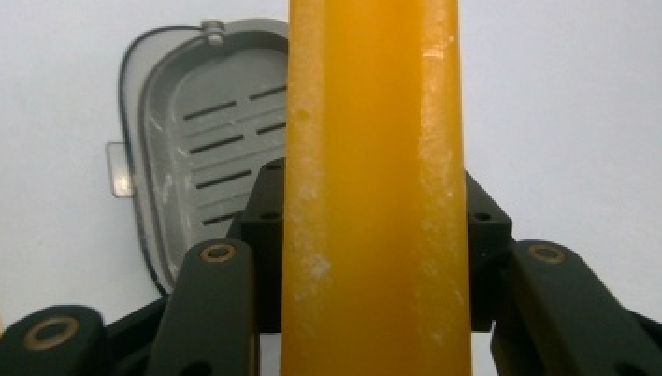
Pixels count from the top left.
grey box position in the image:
x=202, y=148
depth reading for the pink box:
Pink box not found.
